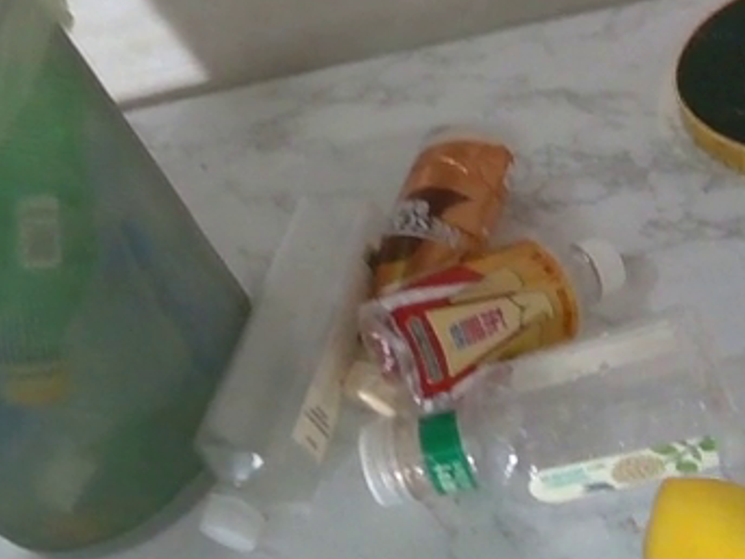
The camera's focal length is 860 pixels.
Where should a robot be, right or left of the bin near [120, 317], to push it away from the side edge of the picture it's nearest? Return JSON.
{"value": "left"}
Suppose a camera move to centre the bin near [120, 317] is too large. Which side of centre will the bin near [120, 317] end up on, left or right? Return JSON.
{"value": "right"}
